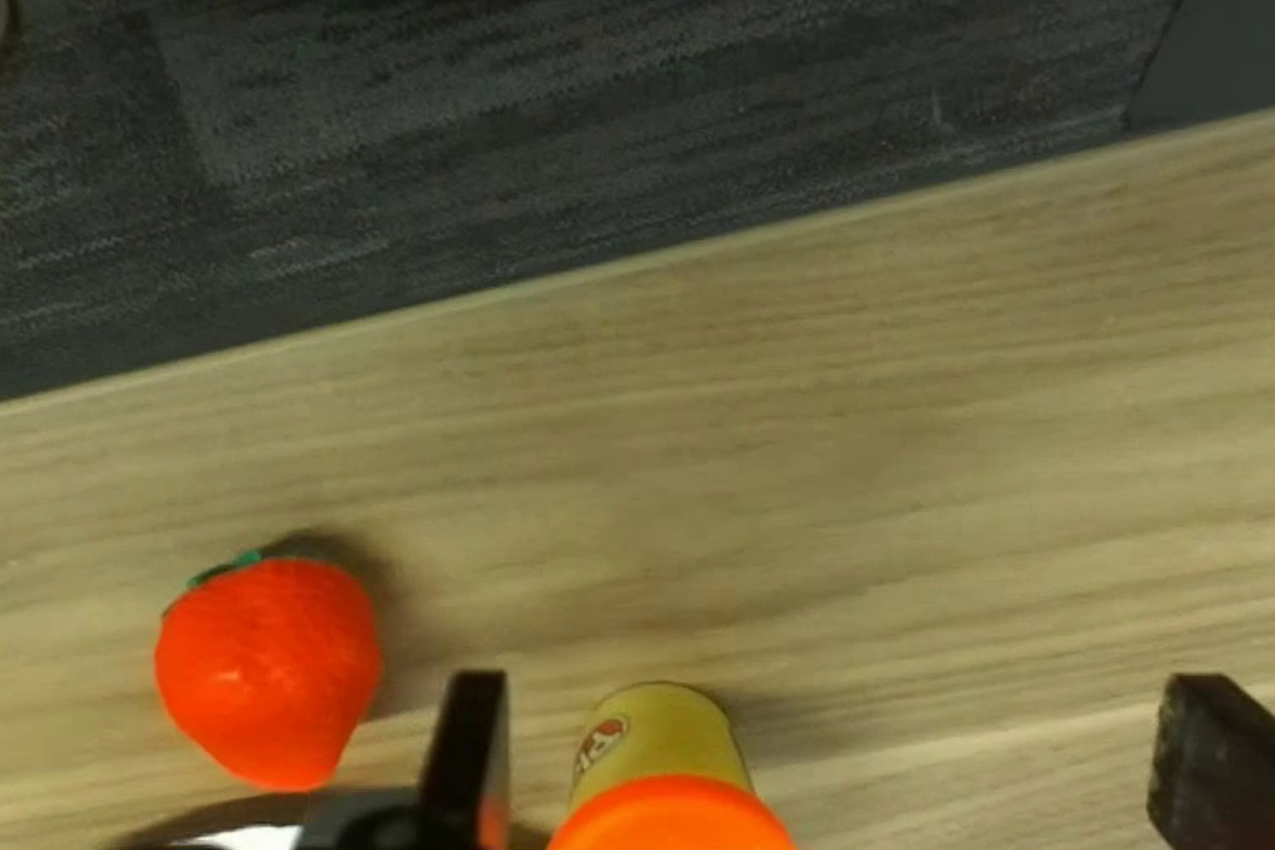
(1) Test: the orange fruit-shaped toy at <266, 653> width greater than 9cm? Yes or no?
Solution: no
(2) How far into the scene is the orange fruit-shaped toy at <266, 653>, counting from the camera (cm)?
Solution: Close to 23.0cm.
